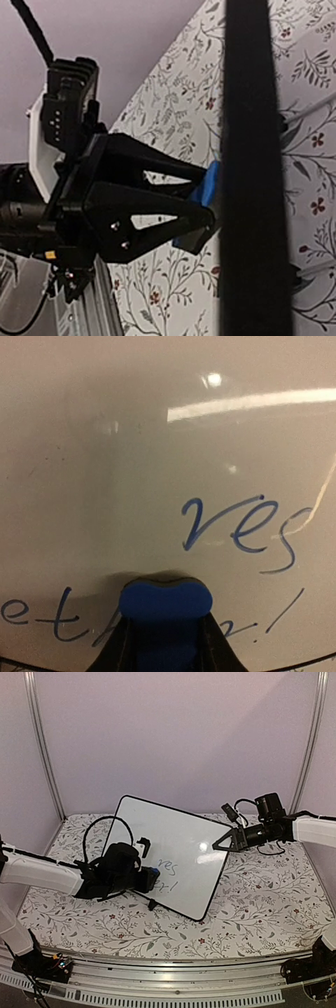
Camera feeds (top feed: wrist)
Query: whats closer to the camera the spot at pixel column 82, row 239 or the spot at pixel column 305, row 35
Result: the spot at pixel column 82, row 239
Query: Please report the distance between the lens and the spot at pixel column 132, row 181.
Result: 31.3 cm
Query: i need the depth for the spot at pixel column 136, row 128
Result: 68.0 cm
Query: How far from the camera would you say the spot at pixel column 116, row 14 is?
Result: 71.8 cm
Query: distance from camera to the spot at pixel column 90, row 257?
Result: 29.1 cm
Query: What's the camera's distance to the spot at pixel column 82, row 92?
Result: 23.1 cm
